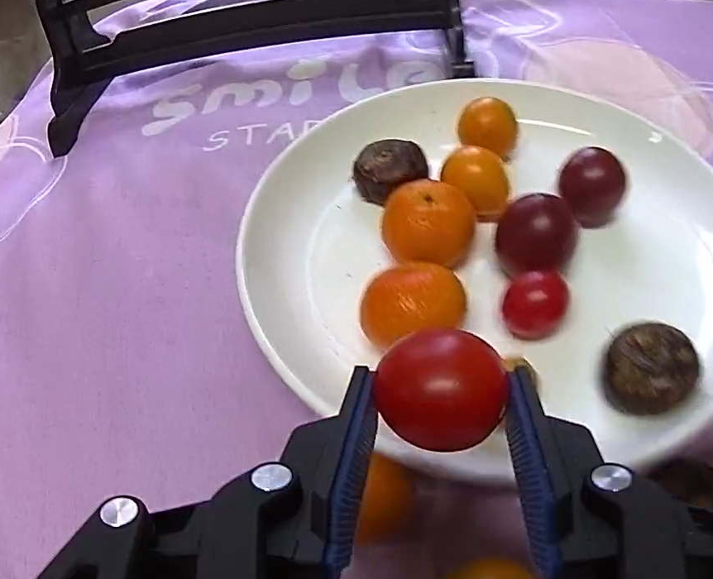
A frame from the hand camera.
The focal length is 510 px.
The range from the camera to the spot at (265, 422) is 21 cm.
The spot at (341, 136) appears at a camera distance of 29 cm.
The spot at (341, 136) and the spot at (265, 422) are 17 cm apart.
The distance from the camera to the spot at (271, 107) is 35 cm.
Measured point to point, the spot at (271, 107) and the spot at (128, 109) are 15 cm apart.
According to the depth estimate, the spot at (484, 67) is 37 cm from the camera.
